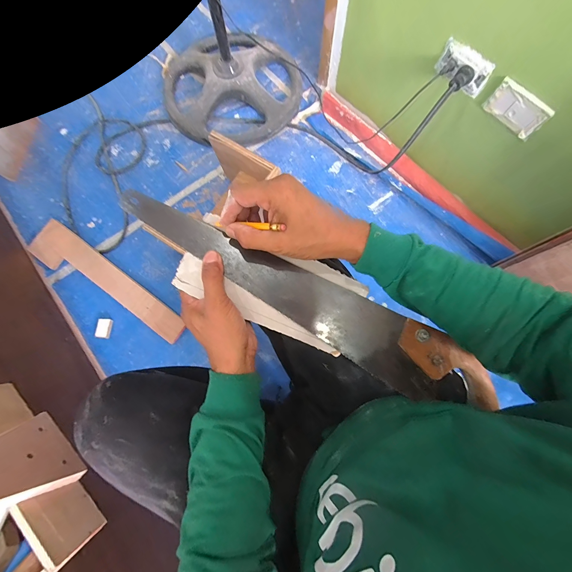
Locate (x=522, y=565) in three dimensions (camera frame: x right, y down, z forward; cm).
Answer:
(13.1, 15.5, 15.2)

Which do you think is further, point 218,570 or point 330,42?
point 330,42

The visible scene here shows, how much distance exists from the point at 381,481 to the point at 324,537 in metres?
0.071

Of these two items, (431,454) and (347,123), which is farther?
(347,123)

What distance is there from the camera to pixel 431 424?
29.5 cm

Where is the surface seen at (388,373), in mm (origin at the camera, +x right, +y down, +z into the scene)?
(137, 117, 367)

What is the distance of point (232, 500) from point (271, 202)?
12.43 inches

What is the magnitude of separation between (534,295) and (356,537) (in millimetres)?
283

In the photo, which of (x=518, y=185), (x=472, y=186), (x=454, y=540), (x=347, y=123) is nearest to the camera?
(x=454, y=540)

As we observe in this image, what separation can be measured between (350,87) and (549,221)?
27.07 inches

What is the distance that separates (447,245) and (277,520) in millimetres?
823

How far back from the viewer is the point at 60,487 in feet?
1.236

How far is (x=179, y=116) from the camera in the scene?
2.946ft

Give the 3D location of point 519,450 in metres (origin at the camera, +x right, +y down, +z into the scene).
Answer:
(0.181, 0.127, 0.214)

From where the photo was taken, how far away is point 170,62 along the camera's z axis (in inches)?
38.66

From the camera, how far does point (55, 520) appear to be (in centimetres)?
35.3

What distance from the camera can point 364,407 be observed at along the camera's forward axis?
37.7 cm

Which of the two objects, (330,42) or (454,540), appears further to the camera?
(330,42)

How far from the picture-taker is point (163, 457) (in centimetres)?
33.3

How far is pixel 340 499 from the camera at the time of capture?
0.914 feet

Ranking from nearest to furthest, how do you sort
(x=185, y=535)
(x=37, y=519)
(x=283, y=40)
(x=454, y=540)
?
(x=454, y=540), (x=185, y=535), (x=37, y=519), (x=283, y=40)

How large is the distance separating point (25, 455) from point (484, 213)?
1146mm

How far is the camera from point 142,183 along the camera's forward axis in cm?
89.7
